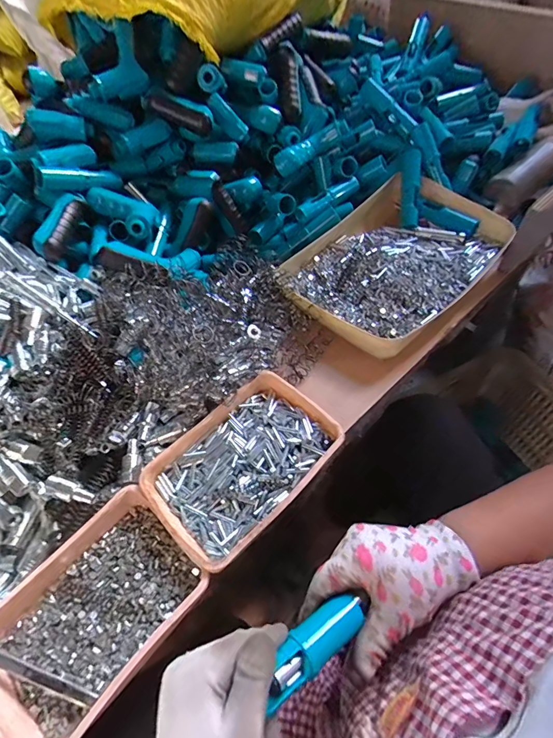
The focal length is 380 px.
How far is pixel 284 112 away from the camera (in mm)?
666

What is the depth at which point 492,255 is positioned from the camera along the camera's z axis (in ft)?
1.988

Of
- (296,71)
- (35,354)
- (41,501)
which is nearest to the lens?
(41,501)

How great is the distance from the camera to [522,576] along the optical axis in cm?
28.1

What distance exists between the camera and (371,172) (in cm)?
66.1

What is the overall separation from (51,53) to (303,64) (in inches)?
39.79

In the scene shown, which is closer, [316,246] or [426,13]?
[316,246]

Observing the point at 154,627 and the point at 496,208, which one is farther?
the point at 496,208

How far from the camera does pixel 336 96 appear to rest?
699mm

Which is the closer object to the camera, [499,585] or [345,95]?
[499,585]

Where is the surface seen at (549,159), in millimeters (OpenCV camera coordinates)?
(466, -357, 654)

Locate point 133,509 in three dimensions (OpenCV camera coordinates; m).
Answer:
(-0.163, 0.161, 0.437)

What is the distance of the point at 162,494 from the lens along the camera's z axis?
1.393 ft

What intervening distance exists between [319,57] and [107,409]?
762mm

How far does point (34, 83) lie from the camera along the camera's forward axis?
1.966 feet

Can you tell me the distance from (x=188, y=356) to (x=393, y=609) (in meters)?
0.357

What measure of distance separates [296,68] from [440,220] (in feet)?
1.162

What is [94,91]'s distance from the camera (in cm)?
56.9

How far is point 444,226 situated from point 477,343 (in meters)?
0.572

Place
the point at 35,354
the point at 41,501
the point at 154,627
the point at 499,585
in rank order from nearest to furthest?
1. the point at 499,585
2. the point at 154,627
3. the point at 41,501
4. the point at 35,354

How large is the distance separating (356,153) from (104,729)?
0.951 m

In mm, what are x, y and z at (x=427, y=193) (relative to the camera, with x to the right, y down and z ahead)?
(262, -304, 664)

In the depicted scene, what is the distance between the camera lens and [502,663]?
0.226 metres
